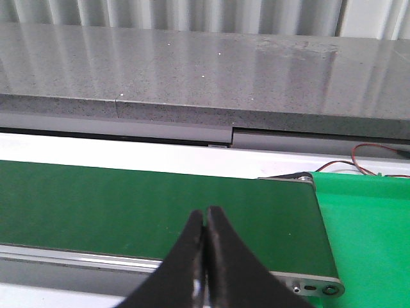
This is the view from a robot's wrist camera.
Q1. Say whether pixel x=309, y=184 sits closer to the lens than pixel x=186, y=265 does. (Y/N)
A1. N

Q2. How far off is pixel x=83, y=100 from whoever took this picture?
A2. 60.5 cm

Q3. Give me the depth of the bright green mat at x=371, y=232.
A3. 45.3 cm

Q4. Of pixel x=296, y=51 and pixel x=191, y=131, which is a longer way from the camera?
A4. pixel x=296, y=51

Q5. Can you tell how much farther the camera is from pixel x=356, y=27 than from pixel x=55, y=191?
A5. 63.6 cm

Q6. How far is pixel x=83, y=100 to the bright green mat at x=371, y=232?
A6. 53.6 cm

